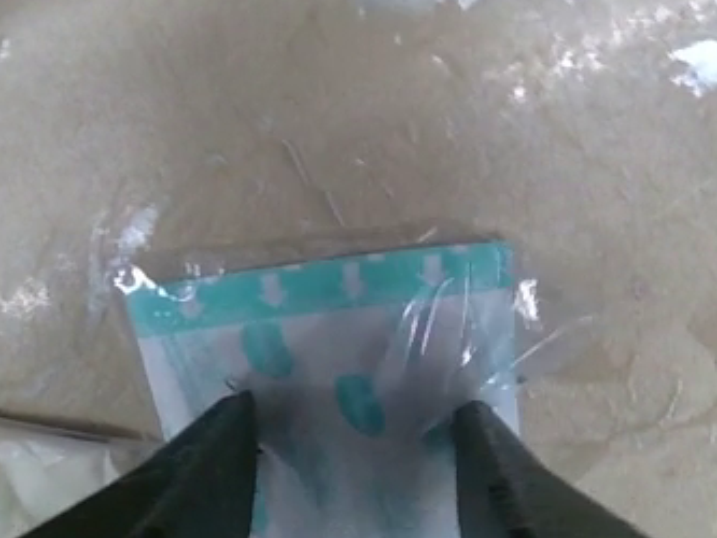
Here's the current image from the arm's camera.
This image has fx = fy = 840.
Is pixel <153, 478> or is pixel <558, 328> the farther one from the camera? Pixel <558, 328>.
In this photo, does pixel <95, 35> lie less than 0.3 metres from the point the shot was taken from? Yes.
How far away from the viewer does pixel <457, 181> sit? ~0.138 metres.
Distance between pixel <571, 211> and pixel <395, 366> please ~0.041 metres.
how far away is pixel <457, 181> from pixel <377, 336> ~0.030 metres.
